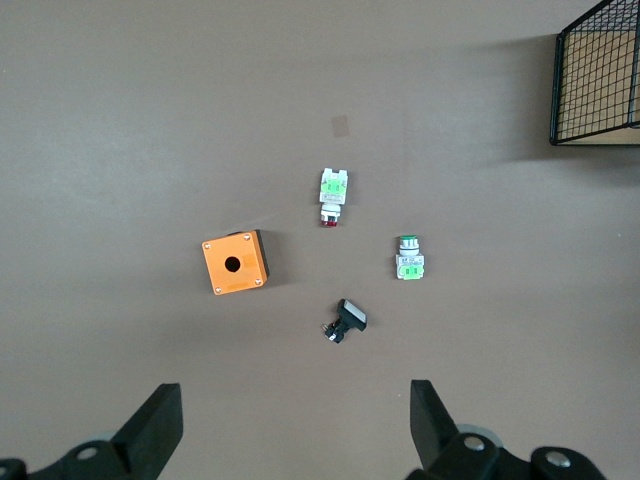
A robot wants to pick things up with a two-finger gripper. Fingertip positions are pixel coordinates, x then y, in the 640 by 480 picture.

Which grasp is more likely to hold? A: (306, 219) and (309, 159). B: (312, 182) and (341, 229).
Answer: B

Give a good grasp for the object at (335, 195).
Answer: [[314, 197], [350, 199]]

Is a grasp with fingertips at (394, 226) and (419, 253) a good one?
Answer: No

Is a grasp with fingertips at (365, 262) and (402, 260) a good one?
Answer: No

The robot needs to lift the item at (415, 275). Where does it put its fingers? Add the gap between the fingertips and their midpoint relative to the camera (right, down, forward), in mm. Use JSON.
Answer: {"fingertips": [[388, 256], [427, 255]], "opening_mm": 58, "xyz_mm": [129, 18, 589]}

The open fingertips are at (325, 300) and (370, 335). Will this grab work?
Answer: Yes

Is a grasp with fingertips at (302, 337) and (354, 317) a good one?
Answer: No

